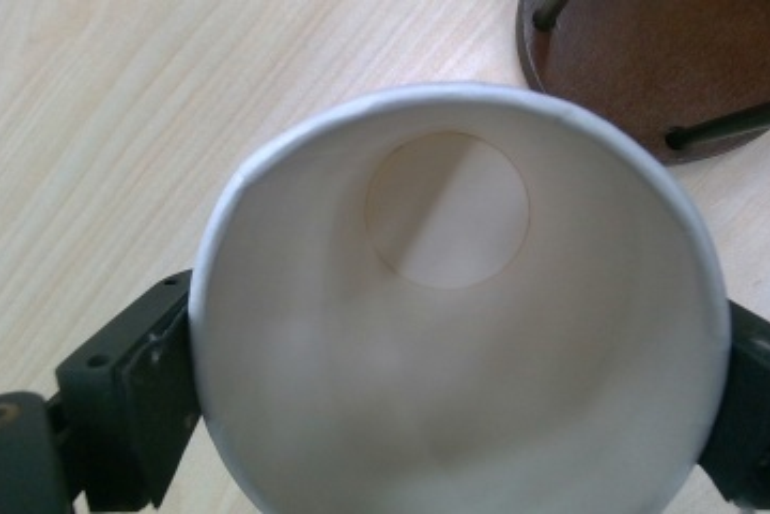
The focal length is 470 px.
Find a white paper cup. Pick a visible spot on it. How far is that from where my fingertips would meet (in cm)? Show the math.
Where the fingertips would meet: pixel (414, 288), depth ~ 11.4 cm
White paper cup: pixel (458, 307), depth ~ 16.1 cm
Ahead = object depth - fingertip depth = 16.1 - 11.4 = 4.7 cm
Right of the fingertips ~ 1.9 cm
Down from the fingertips ~ 1.0 cm
Straight-line distance = sqrt(ahead**2 + right**2 + down**2) = sqrt(4.7**2 + 1.9**2 + 1.0**2) = 5.2 cm
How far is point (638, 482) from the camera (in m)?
0.071
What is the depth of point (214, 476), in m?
0.200
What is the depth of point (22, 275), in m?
0.202
